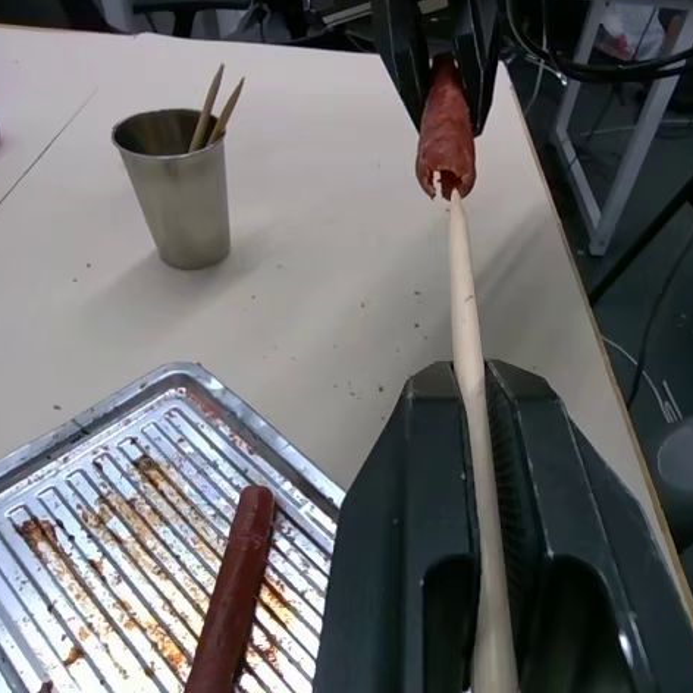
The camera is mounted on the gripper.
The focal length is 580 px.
<question>How wide is the metal cup at x=175, y=187 from the gripper's point of view?</question>
<answer>~5.4 centimetres</answer>
<question>Measure the metal cup at x=175, y=187 for me, longest side.</question>
<answer>~9.8 centimetres</answer>
<question>Check which of the skewer at x=463, y=282 and the sausage at x=445, y=124 is farther from the camera.</question>
<answer>the sausage</answer>
<question>Checking: how far is the skewer at x=463, y=282 from the metal cup at x=175, y=187?</question>
<answer>~28.2 centimetres</answer>
